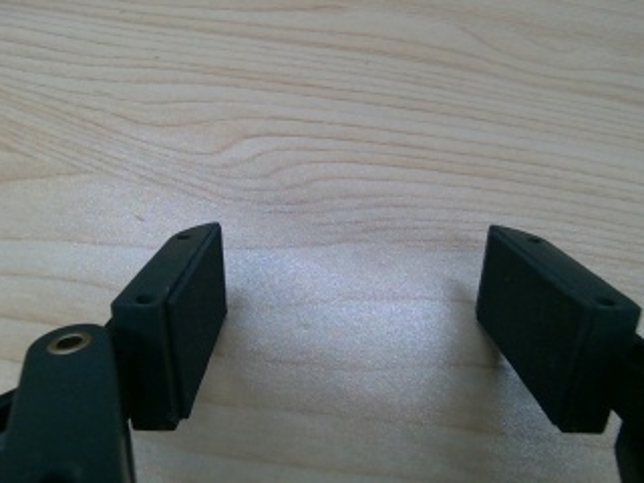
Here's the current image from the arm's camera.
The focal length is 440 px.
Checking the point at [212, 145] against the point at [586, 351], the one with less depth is the point at [586, 351].
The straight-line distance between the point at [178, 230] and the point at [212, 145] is 1.2 inches.
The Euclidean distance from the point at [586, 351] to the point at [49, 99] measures 6.3 inches.
